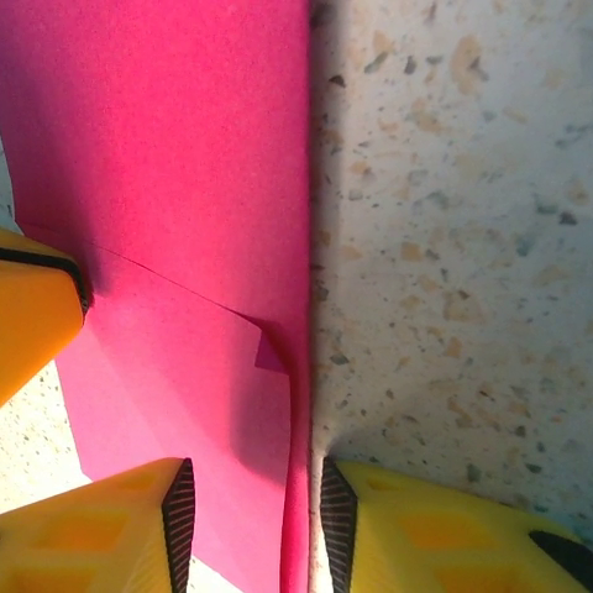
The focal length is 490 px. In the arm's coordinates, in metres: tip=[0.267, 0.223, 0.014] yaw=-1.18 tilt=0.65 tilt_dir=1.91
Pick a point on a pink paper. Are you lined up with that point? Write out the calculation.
Pink paper: pixel (152, 117)
Where the gripper would land if it went straight down: (279, 459)
Error right in the picture ≈ -0.028 m
Error up in the picture ≈ 0.065 m
Picture right, in the arm's axes = (cos(yaw), sin(yaw)) = (cos(-1.18), sin(-1.18)) = (0.381, -0.925)
Picture up, in the arm's axes = (-sin(yaw), cos(yaw)) = (0.925, 0.381)
Move = error right × picture right + error up × picture up = -0.028 × (0.381, -0.925) + 0.065 × (0.925, 0.381) = (0.049, 0.051) m
New position = tip + move = (0.267, 0.223) + (0.049, 0.051) = (0.316, 0.274) m
Distance to move = √(0.049² + 0.051²) = 0.071 m
Lined up (within 0.02 m)? 0.071 ≥ 0.02, so no
